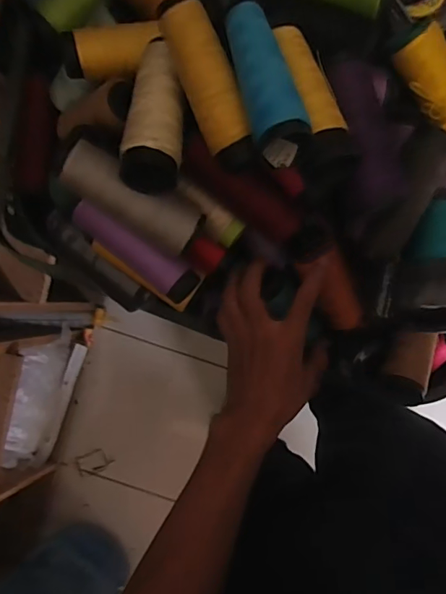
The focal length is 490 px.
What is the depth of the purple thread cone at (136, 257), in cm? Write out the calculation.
Edge pixels: (72, 212), (192, 292)
Actual size ~ 12.0 cm
Size in the image = sqrt((192 - 72)**2 + (292 - 212)**2) = 144 px
Distance from the camera = focal length * actual size / size in the image = 490 * 12.0 / 144 = 40.8 cm
